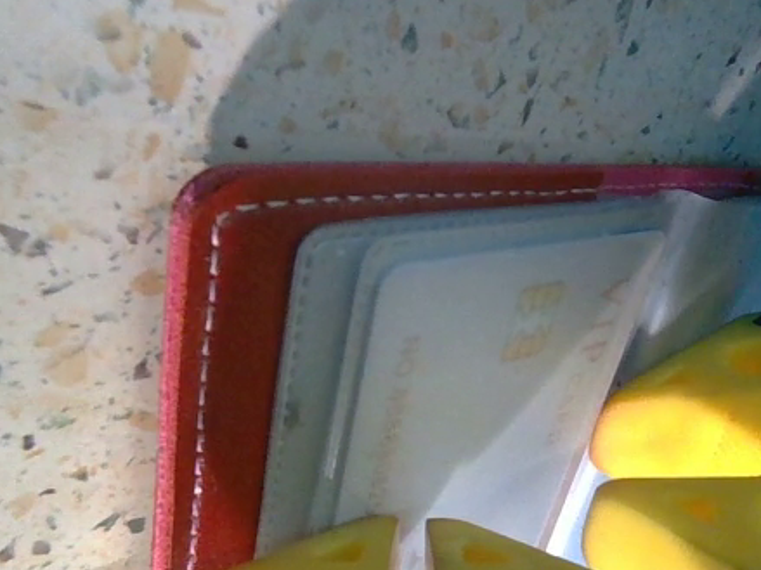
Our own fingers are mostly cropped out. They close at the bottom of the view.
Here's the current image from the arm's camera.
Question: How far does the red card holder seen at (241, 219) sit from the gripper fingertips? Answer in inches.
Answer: 2

